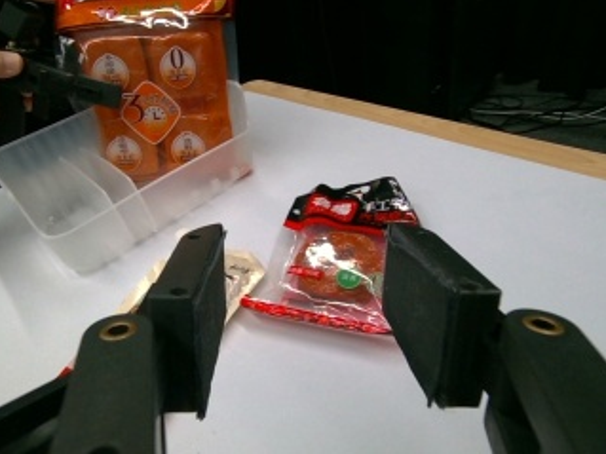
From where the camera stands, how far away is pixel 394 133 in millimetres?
470

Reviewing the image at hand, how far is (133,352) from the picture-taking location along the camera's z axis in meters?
0.060

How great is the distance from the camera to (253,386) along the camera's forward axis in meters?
0.250

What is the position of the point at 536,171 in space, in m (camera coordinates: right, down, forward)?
(0.204, -0.049, 0.378)

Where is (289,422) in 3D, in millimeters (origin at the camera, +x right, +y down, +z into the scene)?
(-8, 109, 230)

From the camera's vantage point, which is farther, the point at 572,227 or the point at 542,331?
the point at 572,227

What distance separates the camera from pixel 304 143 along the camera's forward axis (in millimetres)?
484

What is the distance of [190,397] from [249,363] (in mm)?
198

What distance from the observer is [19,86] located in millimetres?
364

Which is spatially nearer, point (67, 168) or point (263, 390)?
point (263, 390)

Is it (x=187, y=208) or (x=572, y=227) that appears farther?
(x=187, y=208)

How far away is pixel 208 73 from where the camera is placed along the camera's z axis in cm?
39.6

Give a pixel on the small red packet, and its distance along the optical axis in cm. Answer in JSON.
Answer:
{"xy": [339, 255], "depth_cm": 29.6}

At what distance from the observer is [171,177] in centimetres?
36.9

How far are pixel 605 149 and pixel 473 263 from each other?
1.611m

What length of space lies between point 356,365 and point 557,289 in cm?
14.0

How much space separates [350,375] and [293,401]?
37 mm

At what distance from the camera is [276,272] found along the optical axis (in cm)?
32.4
